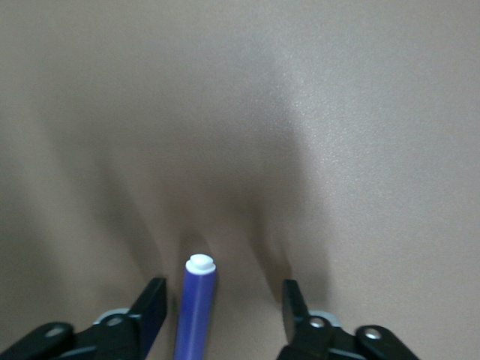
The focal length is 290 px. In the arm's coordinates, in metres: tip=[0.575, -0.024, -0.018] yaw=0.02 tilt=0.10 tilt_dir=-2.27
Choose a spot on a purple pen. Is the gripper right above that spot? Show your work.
Purple pen: at (199, 280)
Spot straight below the gripper: (224, 293)
Gap right in the image ≈ -0.010 m
Gap up in the image ≈ 0.016 m
Image right, in the arm's axes = (cos(yaw), sin(yaw)) = (cos(0.02), sin(0.02)) = (1.000, 0.020)
Image up, in the arm's axes = (-sin(yaw), cos(yaw)) = (-0.020, 1.000)
Move = gap right · image right + gap up · image up = -0.010 · (1.000, 0.020) + 0.016 · (-0.020, 1.000) = (-0.010, 0.016) m
Target = tip + move = (0.575, -0.024) + (-0.010, 0.016) = (0.565, -0.008) m
Length of the move = √((-0.010)² + 0.016²) = 0.019 m
Lined up (within 0.02 m)? 0.019 < 0.02, so yes
